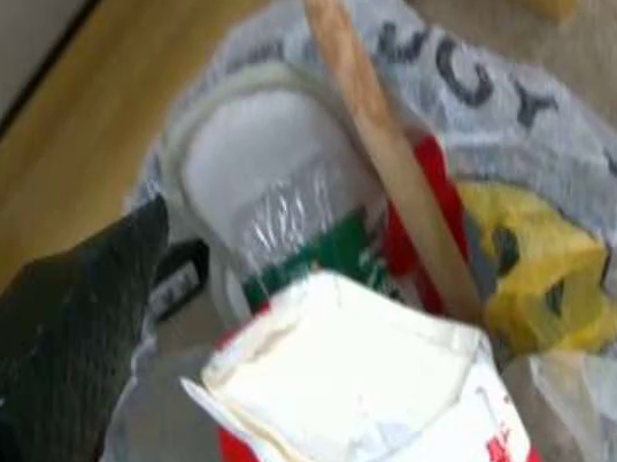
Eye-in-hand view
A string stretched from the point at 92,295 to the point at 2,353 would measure 0.016m.
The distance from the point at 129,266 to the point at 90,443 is 0.025m.
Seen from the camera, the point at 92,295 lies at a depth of 0.092m.
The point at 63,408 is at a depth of 0.083m.
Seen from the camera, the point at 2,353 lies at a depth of 0.078m.
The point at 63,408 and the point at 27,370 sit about 0.010m from each other.
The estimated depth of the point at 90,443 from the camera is 0.093m.
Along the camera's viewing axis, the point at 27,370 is 0.075m out.
